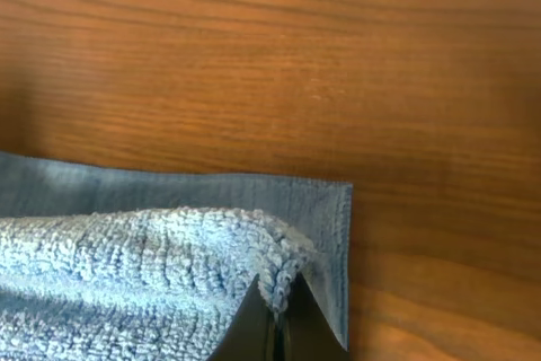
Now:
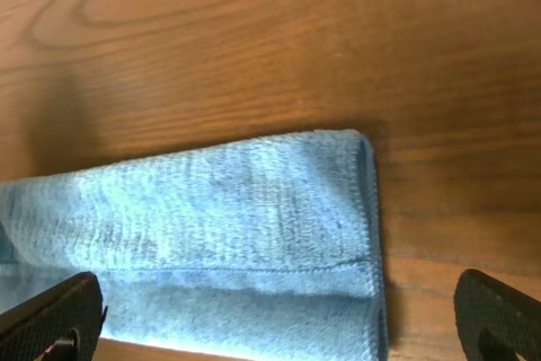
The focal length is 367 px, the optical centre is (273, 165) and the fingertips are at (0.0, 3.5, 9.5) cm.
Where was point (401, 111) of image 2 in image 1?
[360, 157]
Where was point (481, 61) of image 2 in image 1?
[428, 134]
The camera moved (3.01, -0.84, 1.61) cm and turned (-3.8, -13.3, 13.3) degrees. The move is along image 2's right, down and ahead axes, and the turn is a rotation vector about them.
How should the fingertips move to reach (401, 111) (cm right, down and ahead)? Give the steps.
Match in image 1: (360, 157)
Lens distortion: small
With the camera's turn undone = (360, 157) rotated by (3.8, 13.3, -13.3) degrees = (449, 99)
Shift in x = 449 - 401 = 48 px
Pixels from centre = 449 - 273 = 176 px
Depth = (focal length · move right - pixels from centre · move ahead) / shift = (367 · 3.01 - 176 · 1.61) / 48 = (1104.67 - 283.36) / 48 = 821.31 / 48 = 17.1 cm
Right of the camera = (x - centre x) · depth / focal length = (401 - 273) · 17.1 / 367 = 6.0 cm
Down from the camera = (y - centre y) · depth / focal length = (111 - 165) · 17.1 / 367 = -2.5 cm
From the fingertips = (right, down, depth) - fingertips = (6.0, -2.5, 17.1) - (0.0, 3.5, 9.5) = (6.0, -6.0, 7.6) cm
Would closing now pinch that exact spot? no
